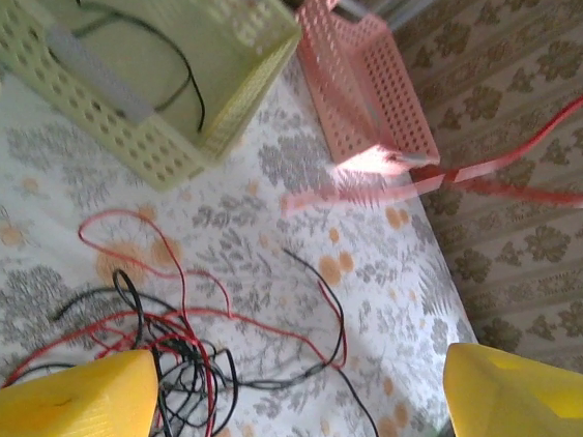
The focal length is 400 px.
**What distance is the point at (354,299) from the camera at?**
From the lens, the point at (354,299) is about 52.0 cm away.

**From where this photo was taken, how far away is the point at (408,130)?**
Seen from the camera, the point at (408,130) lies at a depth of 72.3 cm.

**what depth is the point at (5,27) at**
The distance from the camera to the point at (5,27) is 28.1 cm.

